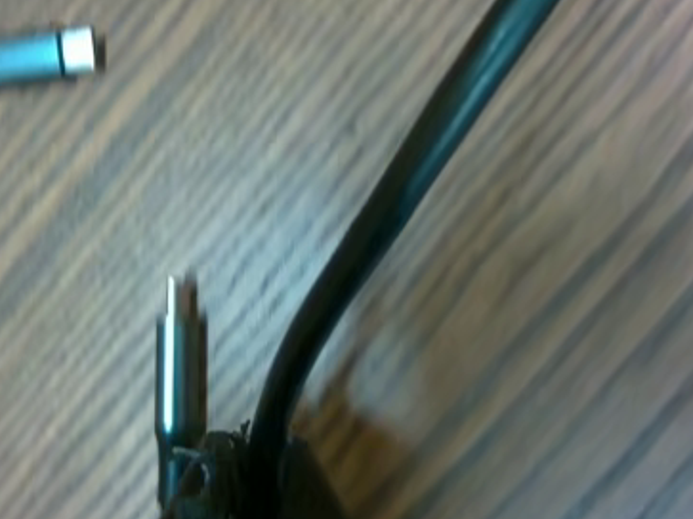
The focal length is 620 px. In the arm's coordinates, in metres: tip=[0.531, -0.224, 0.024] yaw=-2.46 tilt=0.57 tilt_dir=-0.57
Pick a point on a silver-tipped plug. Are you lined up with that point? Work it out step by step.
Silver-tipped plug: pixel (182, 365)
Spot straight below the gripper: (297, 432)
Offset right in the image ≈ -0.023 m
Offset up in the image ≈ 0.012 m
Image right, in the arm's axes = (cos(yaw), sin(yaw)) = (cos(-2.46), sin(-2.46)) = (-0.777, -0.630)
Image up, in the arm's axes = (-sin(yaw), cos(yaw)) = (0.630, -0.777)
Move = offset right × image right + offset up × image up = -0.023 × (-0.777, -0.630) + 0.012 × (0.630, -0.777) = (0.025, 0.005) m
Target = tip + move = (0.531, -0.224) + (0.025, 0.005) = (0.556, -0.219) m
Distance to move = √(0.025² + 0.005²) = 0.025 m
Lined up (within 0.02 m)? 0.025 ≥ 0.02, so no
